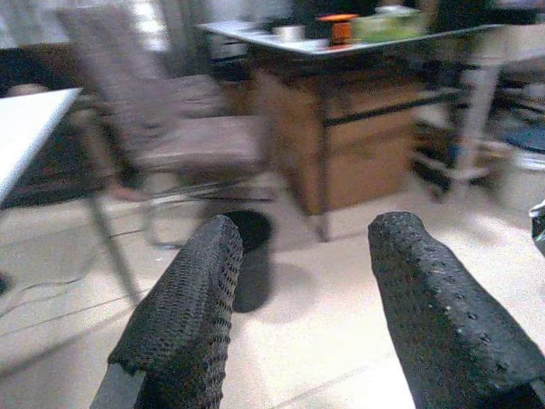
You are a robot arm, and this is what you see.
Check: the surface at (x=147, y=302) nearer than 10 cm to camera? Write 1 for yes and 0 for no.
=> 1
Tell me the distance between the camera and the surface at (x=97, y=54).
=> The estimated depth of the surface at (x=97, y=54) from the camera is 106.1 cm.
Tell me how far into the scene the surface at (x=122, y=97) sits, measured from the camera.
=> From the look of it, the surface at (x=122, y=97) is 111.7 cm from the camera.
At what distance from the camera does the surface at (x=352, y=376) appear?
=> The surface at (x=352, y=376) is at a depth of 90.6 cm.
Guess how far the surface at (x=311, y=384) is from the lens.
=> The camera's distance to the surface at (x=311, y=384) comes out to 89.7 cm.
